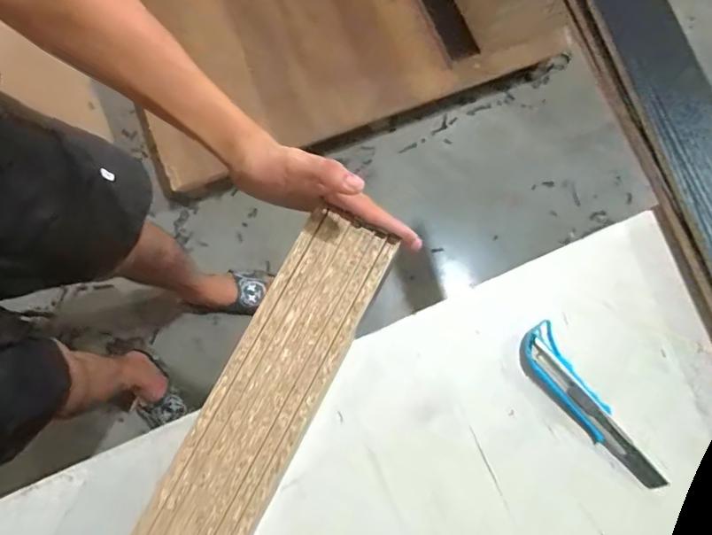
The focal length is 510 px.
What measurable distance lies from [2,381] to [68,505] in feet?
0.859

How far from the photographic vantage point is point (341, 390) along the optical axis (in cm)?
54.4

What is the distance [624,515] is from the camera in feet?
1.688

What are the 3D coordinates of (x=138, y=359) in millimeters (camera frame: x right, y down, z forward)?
(-534, 225, 1260)

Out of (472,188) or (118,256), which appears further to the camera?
(472,188)

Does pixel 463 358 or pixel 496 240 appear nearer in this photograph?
pixel 463 358

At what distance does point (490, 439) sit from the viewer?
53.2 cm

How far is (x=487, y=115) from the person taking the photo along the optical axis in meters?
1.472

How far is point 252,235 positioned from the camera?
1.406 meters

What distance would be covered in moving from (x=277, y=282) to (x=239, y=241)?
0.951m

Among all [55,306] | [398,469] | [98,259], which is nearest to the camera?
[398,469]

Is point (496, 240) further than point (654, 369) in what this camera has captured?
Yes

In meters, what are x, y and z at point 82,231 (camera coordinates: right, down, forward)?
(-0.365, -0.048, 0.685)

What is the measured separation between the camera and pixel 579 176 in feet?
4.777

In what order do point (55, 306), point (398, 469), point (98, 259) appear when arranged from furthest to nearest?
point (55, 306)
point (98, 259)
point (398, 469)

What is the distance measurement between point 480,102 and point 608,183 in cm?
42.7

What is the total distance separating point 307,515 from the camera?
0.523 metres

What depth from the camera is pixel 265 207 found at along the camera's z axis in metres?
1.432

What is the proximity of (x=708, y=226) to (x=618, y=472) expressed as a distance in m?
0.275

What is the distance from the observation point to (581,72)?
1.456 meters

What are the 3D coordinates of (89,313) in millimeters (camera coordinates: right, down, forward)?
(-705, 121, 1359)

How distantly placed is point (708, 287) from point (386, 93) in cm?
105.0
